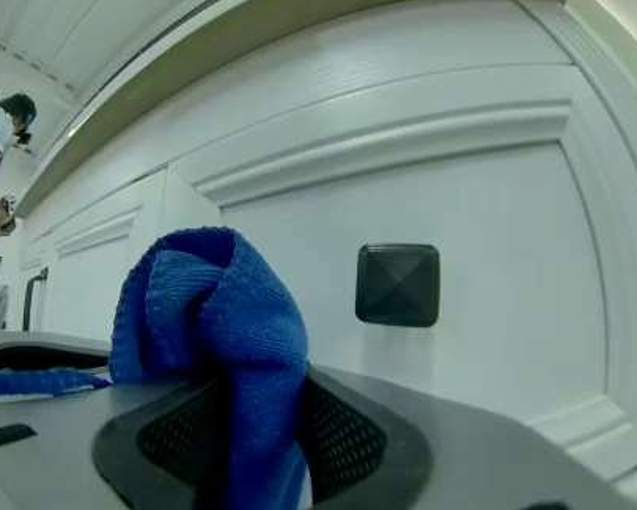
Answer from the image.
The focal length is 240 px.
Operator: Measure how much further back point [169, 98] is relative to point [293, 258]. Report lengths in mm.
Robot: Approx. 66 mm.
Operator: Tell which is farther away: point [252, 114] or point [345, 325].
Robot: Point [252, 114].
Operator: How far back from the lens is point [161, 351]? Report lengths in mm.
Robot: Approx. 72 mm.
